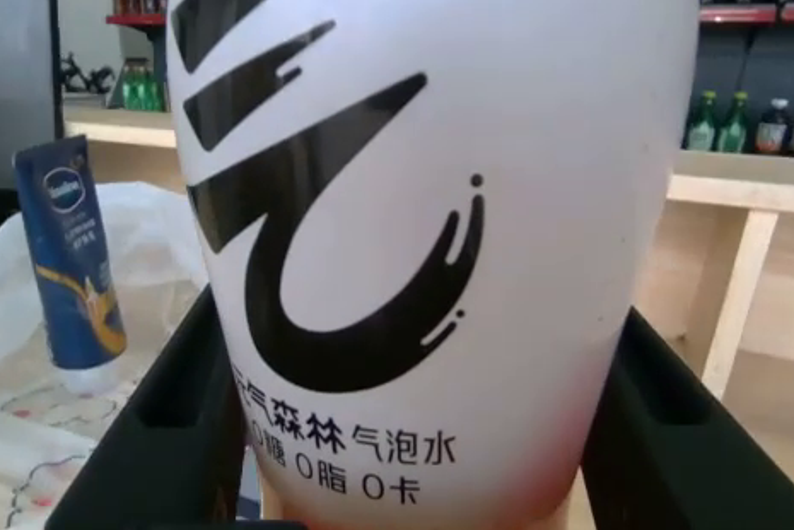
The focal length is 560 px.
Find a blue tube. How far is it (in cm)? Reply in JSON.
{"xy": [55, 187], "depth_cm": 39.7}
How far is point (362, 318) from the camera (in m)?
0.07
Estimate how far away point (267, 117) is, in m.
0.06
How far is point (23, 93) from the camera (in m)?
0.65
